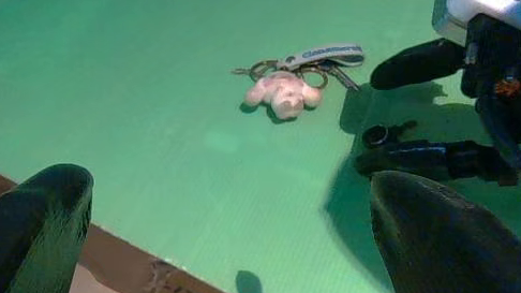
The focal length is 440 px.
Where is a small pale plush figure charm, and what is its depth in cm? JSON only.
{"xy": [282, 90], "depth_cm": 30.7}
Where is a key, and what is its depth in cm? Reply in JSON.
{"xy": [330, 67], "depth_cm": 34.0}
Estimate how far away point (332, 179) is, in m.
0.282
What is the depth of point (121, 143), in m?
0.313
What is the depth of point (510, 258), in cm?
6.4
